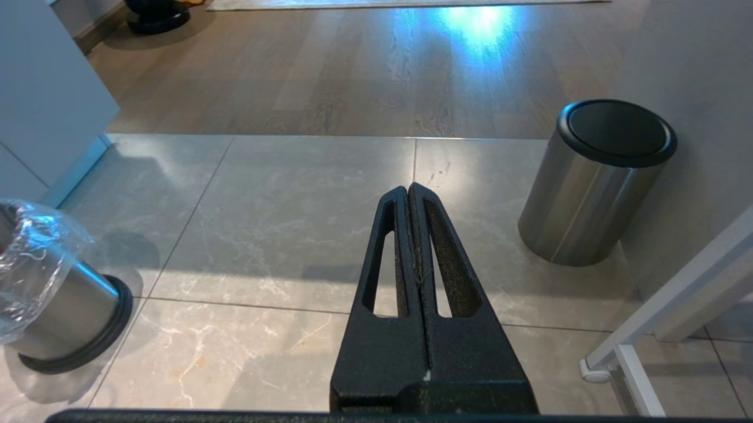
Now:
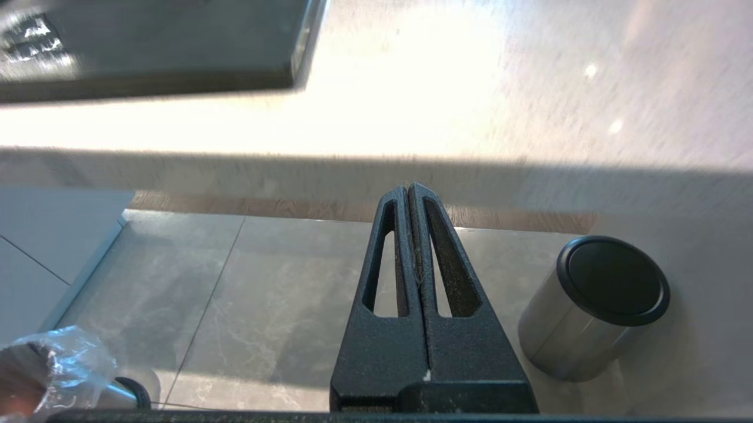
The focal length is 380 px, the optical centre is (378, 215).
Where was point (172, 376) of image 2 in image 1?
[155, 274]
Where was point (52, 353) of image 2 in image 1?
[21, 210]
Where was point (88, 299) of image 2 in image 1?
[69, 210]
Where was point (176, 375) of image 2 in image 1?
[160, 272]
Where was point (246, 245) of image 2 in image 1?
[235, 159]
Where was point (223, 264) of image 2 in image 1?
[211, 176]
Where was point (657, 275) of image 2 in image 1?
[662, 126]
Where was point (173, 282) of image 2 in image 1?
[159, 193]
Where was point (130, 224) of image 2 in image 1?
[115, 145]
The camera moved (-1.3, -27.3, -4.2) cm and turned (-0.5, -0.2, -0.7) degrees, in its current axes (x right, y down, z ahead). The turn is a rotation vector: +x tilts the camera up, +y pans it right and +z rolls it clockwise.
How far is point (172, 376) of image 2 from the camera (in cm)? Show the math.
Same point in image 1: (155, 274)
Lens distortion: small
Without the rotation = (155, 274) rotated by (0.5, 0.2, 0.7) degrees = (156, 268)
Shift in y = 268 − 376 = -108 px
Pixels from centre = 268 − 215 = 53 px
Depth = (focal length × move down − pixels from centre × move ahead) / shift = (380 × (-27.3) − 53 × (-4.2)) / (-108) = (-10374 − (-222.6)) / (-108) = -10151.4 / (-108) = 94.0 cm
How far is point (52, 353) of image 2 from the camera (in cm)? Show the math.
Same point in image 1: (21, 210)
Lens distortion: small
Without the rotation = (21, 210) rotated by (0.5, 0.2, 0.7) degrees = (24, 202)
Shift in y = 202 − 353 = -151 px
Pixels from centre = 202 − 215 = -13 px
Depth = (focal length × move down − pixels from centre × move ahead) / shift = (380 × (-27.3) − (-13) × (-4.2)) / (-151) = (-10374 − 54.6) / (-151) = -10428.6 / (-151) = 69.1 cm
